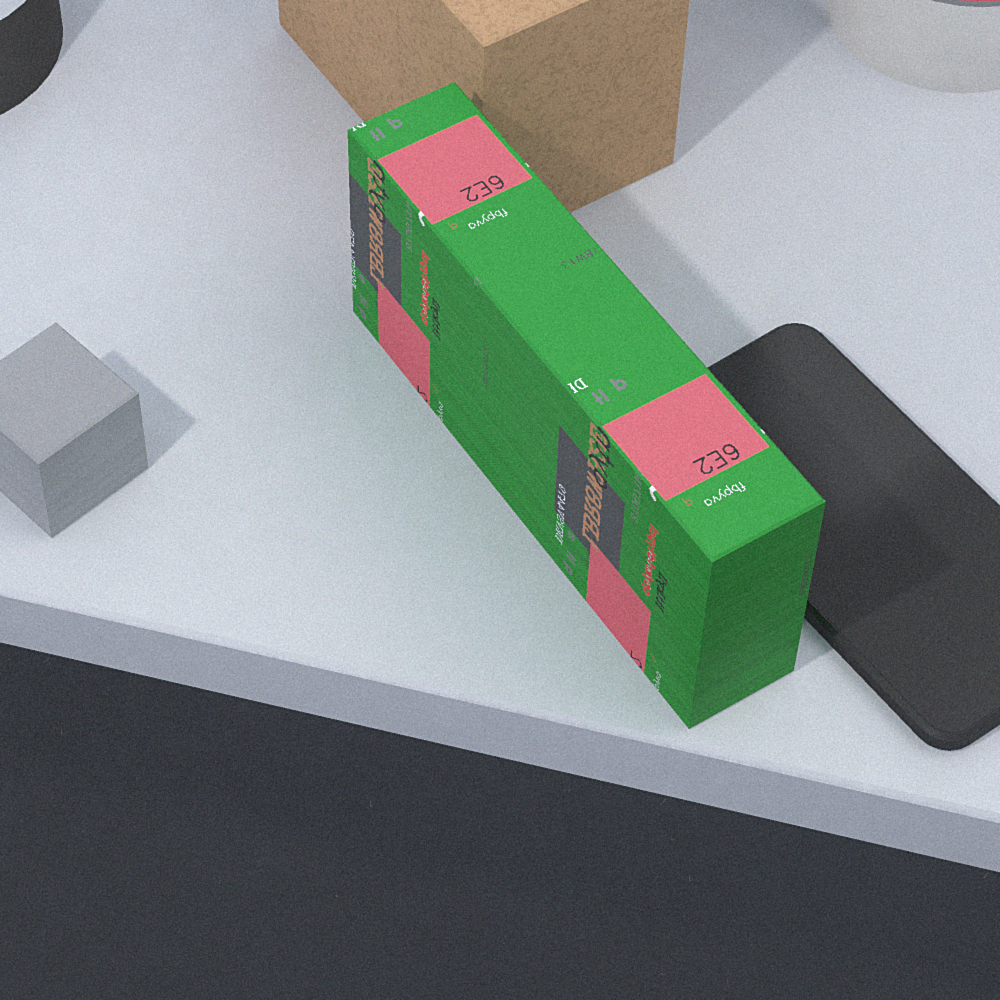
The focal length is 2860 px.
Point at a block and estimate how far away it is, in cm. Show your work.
Position in the image: (65, 430)
Edge pixels: (7, 356), (108, 496)
Size in the image = sqrt((108 - 7)**2 + (496 - 356)**2) = 173 px
True size ~ 5.2 cm
Distance from the camera = focal length * true size / size in the image = 2860 * 5.2 / 173 = 86.0 cm
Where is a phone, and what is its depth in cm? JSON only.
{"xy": [885, 535], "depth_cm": 85.2}
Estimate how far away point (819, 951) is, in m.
1.516
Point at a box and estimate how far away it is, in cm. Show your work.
Position in the image: (581, 405)
Edge pixels: (362, 123), (794, 662)
Size in the image = sqrt((794 - 362)**2 + (662 - 123)**2) = 691 px
True size ~ 20.2 cm
Distance from the camera = focal length * true size / size in the image = 2860 * 20.2 / 691 = 83.6 cm
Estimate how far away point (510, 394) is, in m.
0.824
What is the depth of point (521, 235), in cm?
81.9
